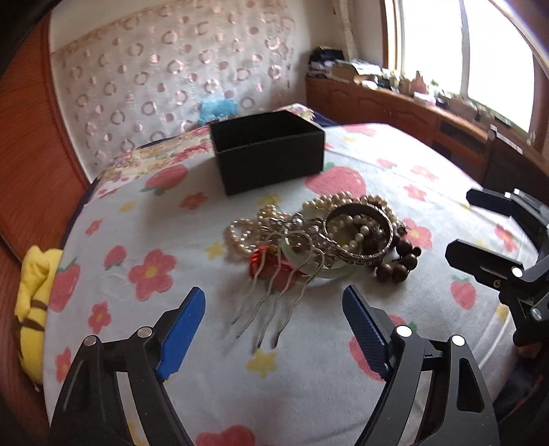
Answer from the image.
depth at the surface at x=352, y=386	10 centimeters
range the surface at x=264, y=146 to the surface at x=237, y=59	201 centimeters
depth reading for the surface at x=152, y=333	7 centimeters
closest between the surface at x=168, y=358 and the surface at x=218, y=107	The surface at x=168, y=358
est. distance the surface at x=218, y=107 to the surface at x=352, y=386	213 centimeters
